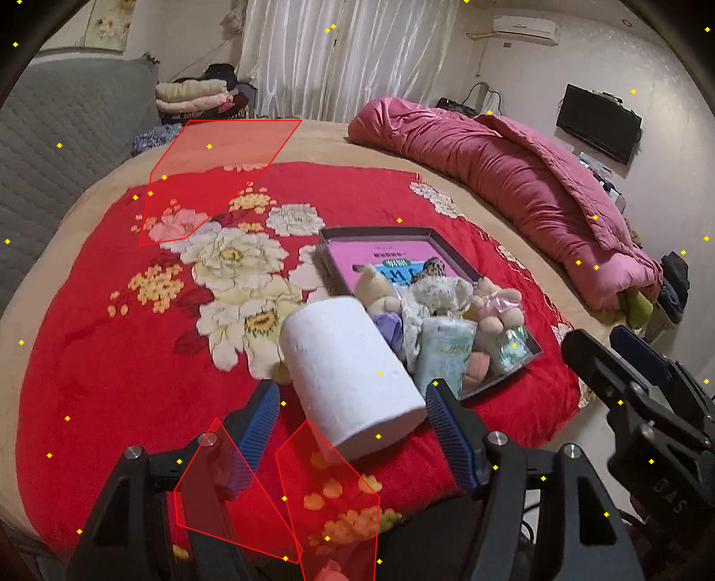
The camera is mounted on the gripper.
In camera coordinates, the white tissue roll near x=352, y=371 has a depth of 20 cm.
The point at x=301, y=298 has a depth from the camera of 34 cm.
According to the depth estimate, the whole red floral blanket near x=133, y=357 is 23 cm from the camera.
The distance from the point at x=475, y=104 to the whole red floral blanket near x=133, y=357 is 410 cm.
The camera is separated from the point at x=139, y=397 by 20 cm.
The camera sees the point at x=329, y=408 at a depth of 18 cm.
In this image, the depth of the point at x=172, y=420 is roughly 20 cm.
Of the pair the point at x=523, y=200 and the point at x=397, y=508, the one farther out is the point at x=523, y=200.
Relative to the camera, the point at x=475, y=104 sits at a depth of 258 cm.
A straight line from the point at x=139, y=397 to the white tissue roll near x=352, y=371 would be 22 cm long.
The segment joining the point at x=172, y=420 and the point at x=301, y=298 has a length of 21 cm.
